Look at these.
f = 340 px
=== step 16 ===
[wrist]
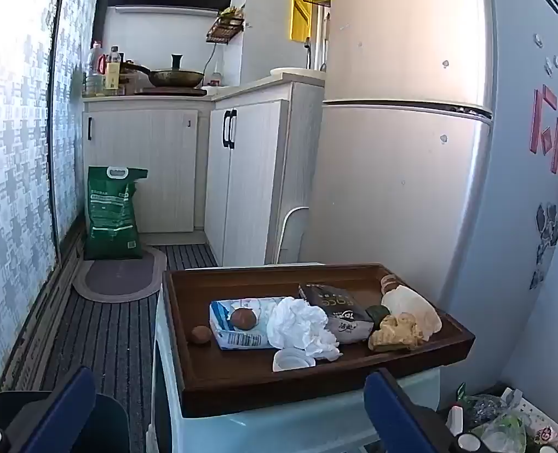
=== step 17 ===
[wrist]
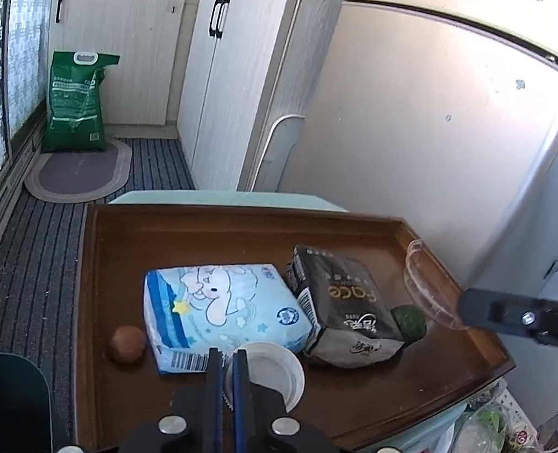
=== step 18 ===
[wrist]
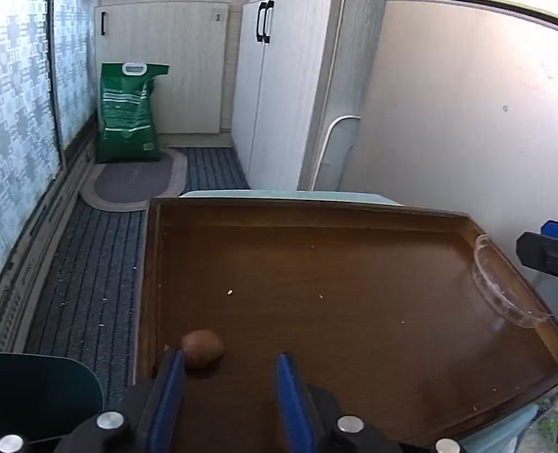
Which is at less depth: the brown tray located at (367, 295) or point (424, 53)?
the brown tray located at (367, 295)

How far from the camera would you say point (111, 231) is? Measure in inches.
34.4 in

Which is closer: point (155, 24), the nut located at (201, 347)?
the nut located at (201, 347)

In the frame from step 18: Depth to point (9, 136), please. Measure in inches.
20.6 in

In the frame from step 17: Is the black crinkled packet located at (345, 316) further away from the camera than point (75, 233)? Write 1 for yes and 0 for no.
0

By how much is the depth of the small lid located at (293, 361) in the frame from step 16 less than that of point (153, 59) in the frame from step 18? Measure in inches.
37.2 in

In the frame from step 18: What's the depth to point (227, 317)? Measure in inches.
6.1 in

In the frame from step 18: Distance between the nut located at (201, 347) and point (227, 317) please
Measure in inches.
1.1 in

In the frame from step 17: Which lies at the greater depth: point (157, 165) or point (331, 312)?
point (157, 165)

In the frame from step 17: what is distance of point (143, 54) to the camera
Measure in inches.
45.6 in

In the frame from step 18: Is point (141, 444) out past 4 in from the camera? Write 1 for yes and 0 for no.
0

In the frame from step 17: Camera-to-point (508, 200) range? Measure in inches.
10.2 in

